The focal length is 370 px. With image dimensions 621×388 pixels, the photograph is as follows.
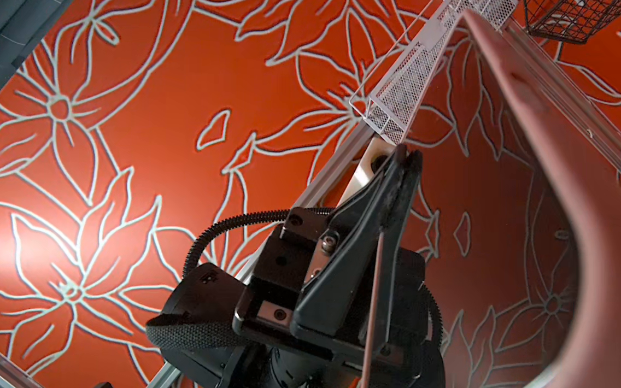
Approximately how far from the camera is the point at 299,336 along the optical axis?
165mm

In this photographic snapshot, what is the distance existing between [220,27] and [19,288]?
55.7 centimetres

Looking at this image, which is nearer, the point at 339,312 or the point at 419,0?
the point at 339,312

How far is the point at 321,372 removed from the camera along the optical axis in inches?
7.59

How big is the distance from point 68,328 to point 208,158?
37.7cm

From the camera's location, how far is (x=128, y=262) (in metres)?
0.727

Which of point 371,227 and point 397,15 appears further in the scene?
point 397,15

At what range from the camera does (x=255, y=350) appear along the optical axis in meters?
0.233

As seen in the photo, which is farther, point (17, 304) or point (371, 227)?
point (17, 304)

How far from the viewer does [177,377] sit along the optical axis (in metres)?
0.696

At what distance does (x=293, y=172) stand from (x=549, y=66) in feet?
1.676

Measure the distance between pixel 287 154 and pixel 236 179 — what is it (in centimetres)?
10.1

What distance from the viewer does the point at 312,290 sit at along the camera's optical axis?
155mm

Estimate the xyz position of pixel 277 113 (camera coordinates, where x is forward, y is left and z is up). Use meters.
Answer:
(0.714, 0.052, 0.133)

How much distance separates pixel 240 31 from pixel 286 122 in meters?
0.168

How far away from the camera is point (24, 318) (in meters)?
0.740

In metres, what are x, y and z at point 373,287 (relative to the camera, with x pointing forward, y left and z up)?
(0.140, -0.025, -0.035)

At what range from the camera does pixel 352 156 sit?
0.678 m

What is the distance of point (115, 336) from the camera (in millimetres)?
723

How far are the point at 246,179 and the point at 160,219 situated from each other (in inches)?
6.48

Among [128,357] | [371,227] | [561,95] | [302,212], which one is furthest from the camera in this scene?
[128,357]

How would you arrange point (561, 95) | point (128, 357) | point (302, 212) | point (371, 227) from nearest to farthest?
point (371, 227)
point (302, 212)
point (561, 95)
point (128, 357)

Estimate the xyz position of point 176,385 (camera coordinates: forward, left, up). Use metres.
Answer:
(0.696, 0.235, -0.328)
